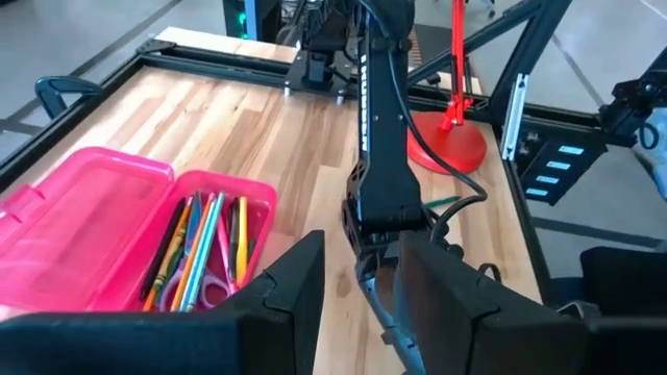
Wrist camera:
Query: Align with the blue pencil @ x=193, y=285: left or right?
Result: The answer is left.
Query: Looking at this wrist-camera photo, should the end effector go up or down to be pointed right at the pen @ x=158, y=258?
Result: It's down.
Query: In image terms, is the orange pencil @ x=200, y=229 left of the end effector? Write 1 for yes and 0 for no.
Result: 1
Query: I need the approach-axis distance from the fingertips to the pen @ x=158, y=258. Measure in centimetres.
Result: 24.8 centimeters from the fingertips.
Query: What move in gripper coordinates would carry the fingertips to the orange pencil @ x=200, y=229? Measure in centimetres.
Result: Go 18.2 centimeters to the left, 13.6 centimeters down and 28.5 centimeters forward.
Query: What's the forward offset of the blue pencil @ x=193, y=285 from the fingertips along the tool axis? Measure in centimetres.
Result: 21.6 centimeters.
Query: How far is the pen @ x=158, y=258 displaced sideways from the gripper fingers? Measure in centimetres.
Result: Best guess: 22.1 centimeters to the left.
